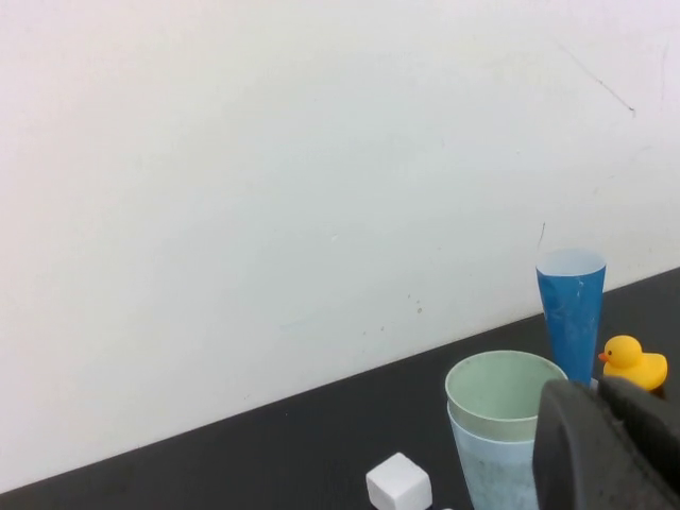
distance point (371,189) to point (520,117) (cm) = 17.5
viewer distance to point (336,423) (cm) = 59.4
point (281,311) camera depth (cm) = 62.7
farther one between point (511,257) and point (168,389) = point (511,257)
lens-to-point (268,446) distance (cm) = 57.8
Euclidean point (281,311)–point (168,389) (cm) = 12.7
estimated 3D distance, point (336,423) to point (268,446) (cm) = 6.5
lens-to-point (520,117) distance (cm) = 66.0
